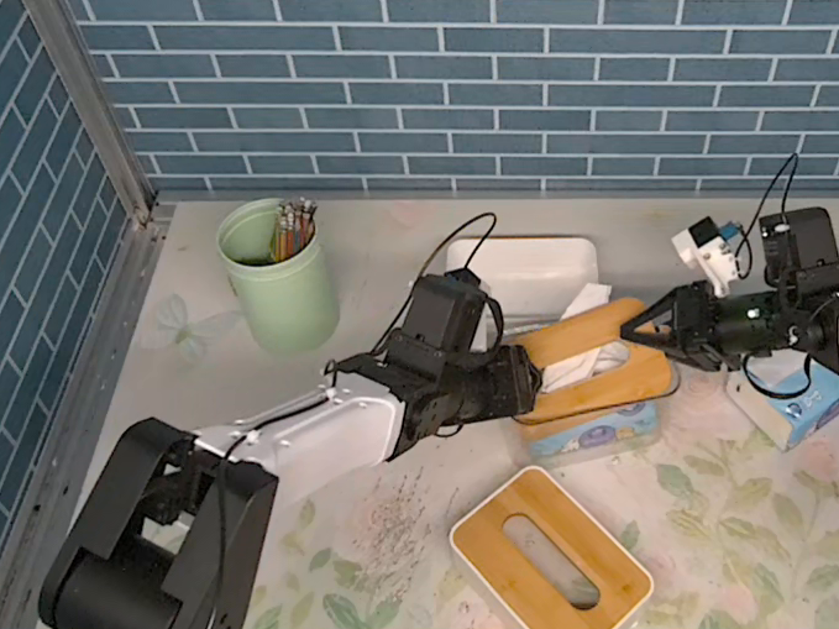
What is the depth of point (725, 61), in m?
1.101
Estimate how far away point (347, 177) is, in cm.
125.0
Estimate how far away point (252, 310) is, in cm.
102.0
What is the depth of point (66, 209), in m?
1.098
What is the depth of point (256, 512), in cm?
49.0
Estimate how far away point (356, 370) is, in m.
0.699
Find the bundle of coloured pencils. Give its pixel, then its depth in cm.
(294, 220), 95.8 cm
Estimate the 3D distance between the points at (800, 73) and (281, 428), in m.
0.810
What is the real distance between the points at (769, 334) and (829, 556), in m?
0.255
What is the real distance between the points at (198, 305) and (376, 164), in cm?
30.1
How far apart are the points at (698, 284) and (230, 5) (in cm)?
62.4
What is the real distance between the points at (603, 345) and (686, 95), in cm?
37.5
